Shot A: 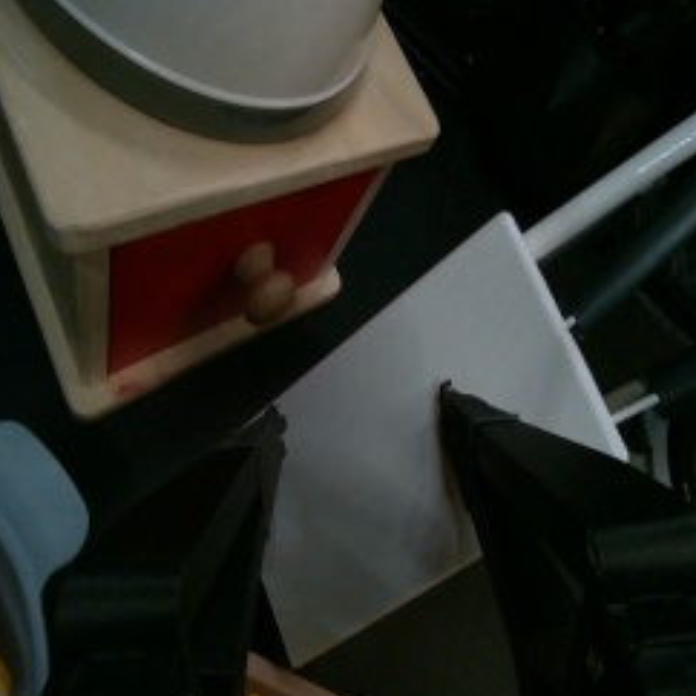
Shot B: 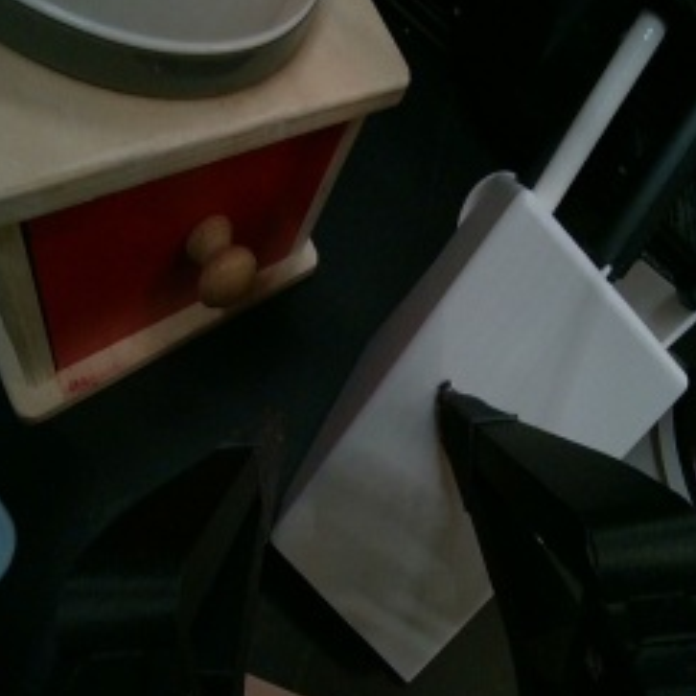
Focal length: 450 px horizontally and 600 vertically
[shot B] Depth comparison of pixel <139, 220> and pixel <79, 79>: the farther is pixel <139, 220>.
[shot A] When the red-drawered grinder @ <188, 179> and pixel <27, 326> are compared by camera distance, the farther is pixel <27, 326>.
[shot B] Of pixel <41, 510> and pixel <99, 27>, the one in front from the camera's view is pixel <99, 27>.
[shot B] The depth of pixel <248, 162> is 6.0 inches.
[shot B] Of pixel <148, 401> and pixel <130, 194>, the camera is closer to pixel <130, 194>.
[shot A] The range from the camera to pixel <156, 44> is 4.4 inches.
